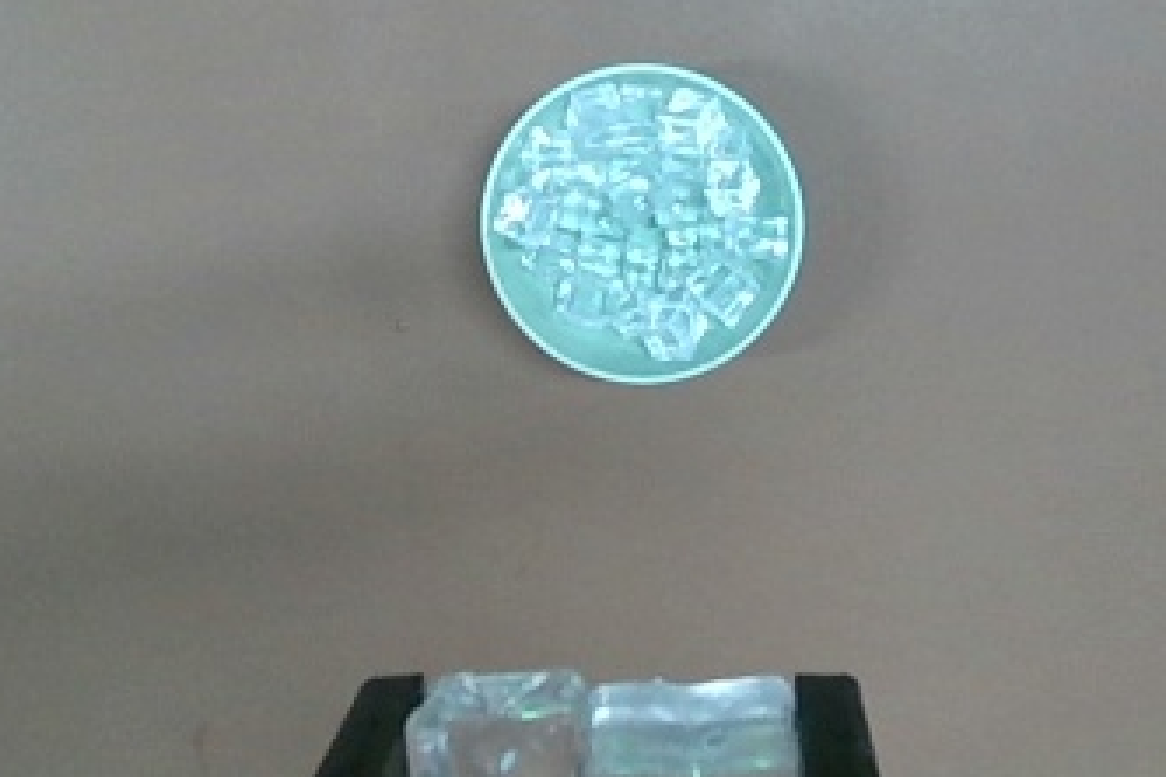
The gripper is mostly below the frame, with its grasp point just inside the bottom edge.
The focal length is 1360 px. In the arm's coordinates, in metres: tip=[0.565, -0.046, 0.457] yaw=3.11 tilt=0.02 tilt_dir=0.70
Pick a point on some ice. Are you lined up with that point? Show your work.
Ice: pixel (491, 743)
Going straight down, the gripper lands at: (608, 743)
Error right in the picture ≈ -0.011 m
Error up in the picture ≈ 0.010 m
Picture right, in the arm's axes = (cos(yaw), sin(yaw)) = (cos(3.11), sin(3.11)) = (-1.000, 0.032)
Picture up, in the arm's axes = (-sin(yaw), cos(yaw)) = (-0.032, -1.000)
Move = error right * picture right + error up * picture up = -0.011 * (-1.000, 0.032) + 0.010 * (-0.032, -1.000) = (0.011, -0.010) m
New position = tip + move = (0.565, -0.046) + (0.011, -0.010) = (0.576, -0.056) m
Length of the move = sqrt(0.011^2 + (-0.010)^2) = 0.015 m
Lined up (within 0.02 m)? 0.015 < 0.02, so yes
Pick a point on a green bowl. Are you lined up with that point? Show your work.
Green bowl: pixel (593, 351)
Going straight down, the gripper lands at: (608, 743)
Error right in the picture ≈ -0.037 m
Error up in the picture ≈ -0.037 m, ignoring height (the point only appears above the landing spot because of the viewpoint)
Picture right, in the arm's axes = (cos(yaw), sin(yaw)) = (cos(3.11), sin(3.11)) = (-1.000, 0.032)
Picture up, in the arm's axes = (-sin(yaw), cos(yaw)) = (-0.032, -1.000)
Move = error right * picture right + error up * picture up = -0.037 * (-1.000, 0.032) + (-0.037) * (-0.032, -1.000) = (0.038, 0.036) m
New position = tip + move = (0.565, -0.046) + (0.038, 0.036) = (0.603, -0.010) m
Length of the move = sqrt(0.038^2 + 0.036^2) = 0.052 m
Lined up (within 0.02 m)? 0.052 >= 0.02, so no
